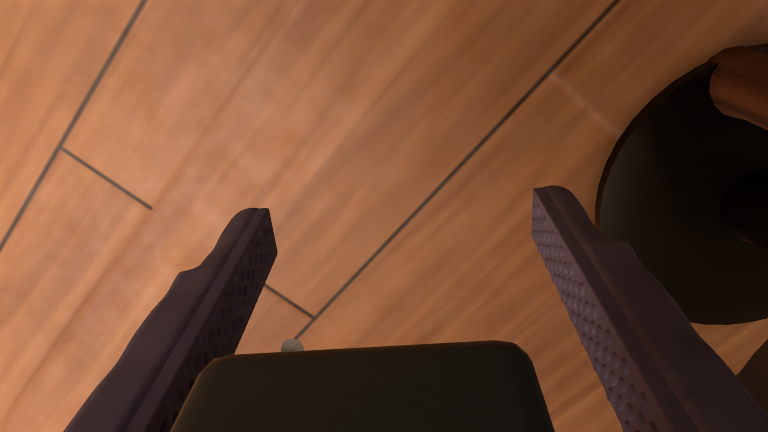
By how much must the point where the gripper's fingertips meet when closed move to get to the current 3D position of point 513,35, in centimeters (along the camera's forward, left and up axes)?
(41.4, -13.6, 19.8)

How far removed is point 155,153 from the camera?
0.654m

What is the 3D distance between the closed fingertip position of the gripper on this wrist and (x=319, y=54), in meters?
0.472

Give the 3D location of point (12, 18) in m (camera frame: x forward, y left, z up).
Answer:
(0.592, 0.411, 0.218)

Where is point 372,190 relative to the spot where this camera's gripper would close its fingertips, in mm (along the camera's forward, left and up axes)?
(497, 20, 33)

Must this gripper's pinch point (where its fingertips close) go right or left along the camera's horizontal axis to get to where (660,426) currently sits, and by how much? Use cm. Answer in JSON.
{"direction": "right", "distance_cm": 3.7}

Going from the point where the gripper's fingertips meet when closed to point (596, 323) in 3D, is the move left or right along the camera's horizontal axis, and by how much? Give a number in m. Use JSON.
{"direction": "right", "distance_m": 0.038}

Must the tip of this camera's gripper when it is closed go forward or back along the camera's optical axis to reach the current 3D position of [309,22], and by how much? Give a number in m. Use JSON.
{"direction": "forward", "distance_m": 0.415}

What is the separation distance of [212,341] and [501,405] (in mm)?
87

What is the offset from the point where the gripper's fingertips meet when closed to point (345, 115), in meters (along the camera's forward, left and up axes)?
(0.457, 0.050, 0.119)

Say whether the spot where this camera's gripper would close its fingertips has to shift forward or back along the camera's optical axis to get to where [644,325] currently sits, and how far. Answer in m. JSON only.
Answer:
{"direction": "back", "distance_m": 0.071}

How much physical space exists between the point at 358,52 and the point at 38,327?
609mm

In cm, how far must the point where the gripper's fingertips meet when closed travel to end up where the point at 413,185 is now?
49.5

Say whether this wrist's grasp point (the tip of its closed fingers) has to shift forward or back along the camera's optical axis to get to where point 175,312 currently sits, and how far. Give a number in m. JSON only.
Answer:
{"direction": "back", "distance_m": 0.052}

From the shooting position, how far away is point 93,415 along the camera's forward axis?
9.0 cm

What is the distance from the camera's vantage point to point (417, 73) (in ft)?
1.978

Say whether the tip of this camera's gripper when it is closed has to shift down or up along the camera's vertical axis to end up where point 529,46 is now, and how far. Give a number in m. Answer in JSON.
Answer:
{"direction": "up", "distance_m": 0.187}

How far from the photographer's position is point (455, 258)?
0.702m

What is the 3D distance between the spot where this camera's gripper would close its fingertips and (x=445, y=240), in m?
0.529

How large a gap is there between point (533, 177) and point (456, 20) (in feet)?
0.680
